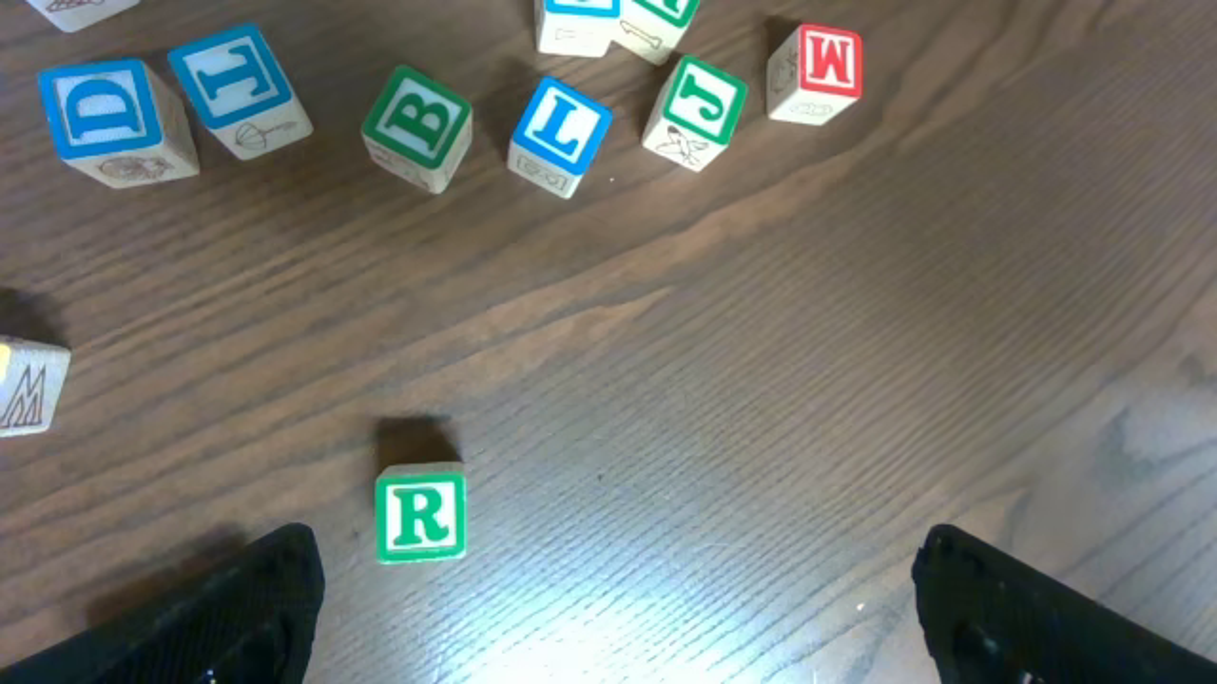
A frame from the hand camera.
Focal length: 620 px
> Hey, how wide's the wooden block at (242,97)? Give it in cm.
3.1 centimetres
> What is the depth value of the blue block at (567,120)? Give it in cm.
23.5 centimetres
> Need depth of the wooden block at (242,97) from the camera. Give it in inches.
8.2 inches
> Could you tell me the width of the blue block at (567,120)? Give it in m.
0.030 metres
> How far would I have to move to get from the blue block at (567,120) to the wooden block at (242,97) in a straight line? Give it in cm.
11.2 centimetres
